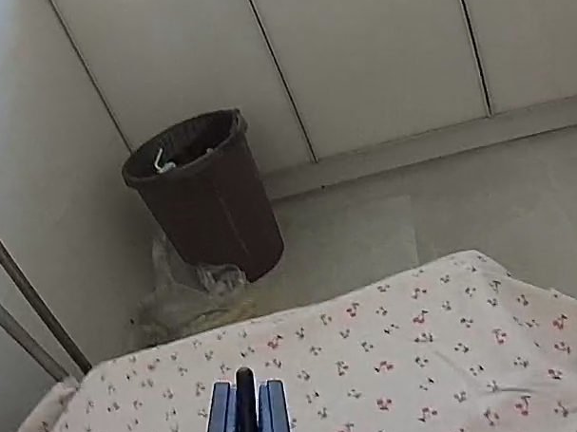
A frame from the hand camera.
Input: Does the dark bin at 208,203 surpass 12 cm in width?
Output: yes
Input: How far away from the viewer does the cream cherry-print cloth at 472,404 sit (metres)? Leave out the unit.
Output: 0.441
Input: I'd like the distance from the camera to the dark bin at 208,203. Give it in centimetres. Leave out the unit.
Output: 105.7
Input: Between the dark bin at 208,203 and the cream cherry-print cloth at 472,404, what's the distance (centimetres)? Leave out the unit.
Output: 70.1
